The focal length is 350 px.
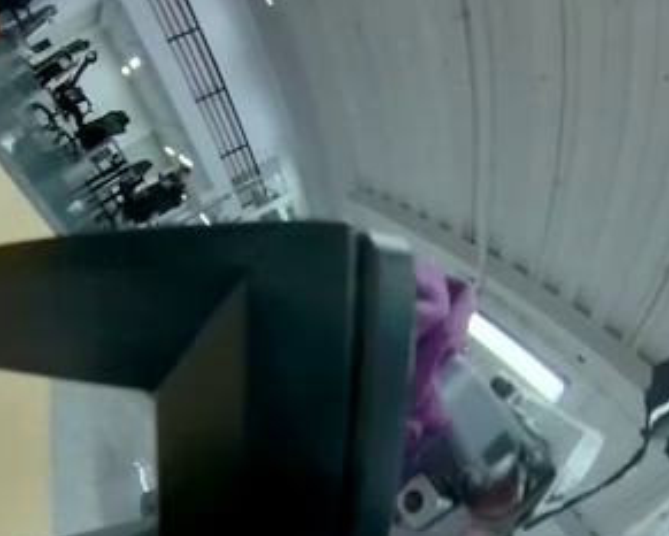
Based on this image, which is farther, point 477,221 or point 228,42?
point 228,42

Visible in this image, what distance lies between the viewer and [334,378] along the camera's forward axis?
0.062m

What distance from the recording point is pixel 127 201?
13.426 ft

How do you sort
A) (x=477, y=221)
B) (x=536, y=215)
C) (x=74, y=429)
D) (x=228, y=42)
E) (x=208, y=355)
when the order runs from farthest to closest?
(x=228, y=42), (x=477, y=221), (x=536, y=215), (x=74, y=429), (x=208, y=355)

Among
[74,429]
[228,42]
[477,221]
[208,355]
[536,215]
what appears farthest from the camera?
[228,42]

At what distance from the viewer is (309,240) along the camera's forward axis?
6.7 centimetres

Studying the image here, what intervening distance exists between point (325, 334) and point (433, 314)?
109mm

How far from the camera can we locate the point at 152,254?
6.3 centimetres

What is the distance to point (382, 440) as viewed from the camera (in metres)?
0.063

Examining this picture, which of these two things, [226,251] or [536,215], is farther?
[536,215]

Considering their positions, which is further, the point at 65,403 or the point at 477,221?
the point at 477,221

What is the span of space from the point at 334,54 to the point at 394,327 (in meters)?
3.212

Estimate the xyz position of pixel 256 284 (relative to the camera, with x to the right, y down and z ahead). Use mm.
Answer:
(-14, 3, 63)

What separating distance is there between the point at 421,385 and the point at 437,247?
2.629 meters

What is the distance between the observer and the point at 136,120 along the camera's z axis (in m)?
6.127

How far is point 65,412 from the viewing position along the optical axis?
1.333 meters

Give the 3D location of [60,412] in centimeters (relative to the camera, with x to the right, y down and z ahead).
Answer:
(-137.1, 69.1, 129.0)

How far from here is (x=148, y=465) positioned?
1842 mm

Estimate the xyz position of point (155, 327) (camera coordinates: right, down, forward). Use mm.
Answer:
(-34, 11, 60)

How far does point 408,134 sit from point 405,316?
9.266 feet

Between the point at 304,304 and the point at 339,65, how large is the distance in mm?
3206

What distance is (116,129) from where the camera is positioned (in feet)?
15.476

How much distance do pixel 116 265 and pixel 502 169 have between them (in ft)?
7.861
